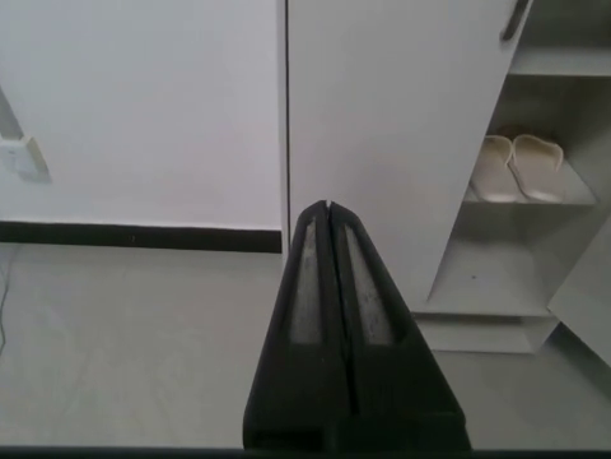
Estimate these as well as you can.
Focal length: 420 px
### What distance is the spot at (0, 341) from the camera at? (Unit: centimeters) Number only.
83.9

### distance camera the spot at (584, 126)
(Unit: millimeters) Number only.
692

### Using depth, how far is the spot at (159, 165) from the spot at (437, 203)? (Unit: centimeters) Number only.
58.0

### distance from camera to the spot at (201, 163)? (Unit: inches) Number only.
34.1

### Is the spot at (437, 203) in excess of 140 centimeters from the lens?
no

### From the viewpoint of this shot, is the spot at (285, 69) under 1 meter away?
yes

